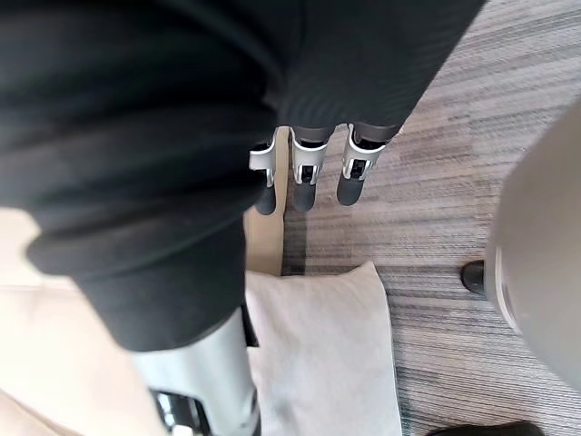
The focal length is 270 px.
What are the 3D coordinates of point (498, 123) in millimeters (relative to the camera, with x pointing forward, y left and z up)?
(506, -398, 198)

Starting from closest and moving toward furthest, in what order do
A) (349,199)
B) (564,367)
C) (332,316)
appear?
(564,367) → (349,199) → (332,316)

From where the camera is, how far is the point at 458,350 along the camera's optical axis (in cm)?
49.5

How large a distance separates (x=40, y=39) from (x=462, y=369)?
63.6 cm

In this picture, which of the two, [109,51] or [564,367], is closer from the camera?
[109,51]

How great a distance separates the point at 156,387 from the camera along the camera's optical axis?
0.064 m

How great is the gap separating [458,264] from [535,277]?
0.452 m

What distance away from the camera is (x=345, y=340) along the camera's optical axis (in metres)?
0.469

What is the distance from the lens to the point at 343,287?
21.04 inches

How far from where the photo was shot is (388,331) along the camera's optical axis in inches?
20.53

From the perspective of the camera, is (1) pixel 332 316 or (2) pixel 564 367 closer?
(2) pixel 564 367

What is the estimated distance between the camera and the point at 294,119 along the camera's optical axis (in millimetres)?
87

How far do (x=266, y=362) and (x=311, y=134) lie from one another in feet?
1.110

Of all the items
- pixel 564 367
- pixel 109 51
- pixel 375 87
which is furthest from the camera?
pixel 564 367

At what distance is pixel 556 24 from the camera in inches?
18.88

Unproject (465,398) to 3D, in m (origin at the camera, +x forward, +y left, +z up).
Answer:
(0.482, -0.320, -0.298)

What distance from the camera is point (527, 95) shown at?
19.27 inches

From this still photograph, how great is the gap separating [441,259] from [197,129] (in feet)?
1.893

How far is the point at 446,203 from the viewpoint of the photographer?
53.2cm

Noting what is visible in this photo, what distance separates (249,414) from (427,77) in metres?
0.108

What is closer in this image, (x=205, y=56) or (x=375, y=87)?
(x=205, y=56)

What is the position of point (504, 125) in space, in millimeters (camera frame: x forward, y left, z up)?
(501, -405, 191)

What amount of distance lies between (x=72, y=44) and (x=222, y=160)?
0.027m
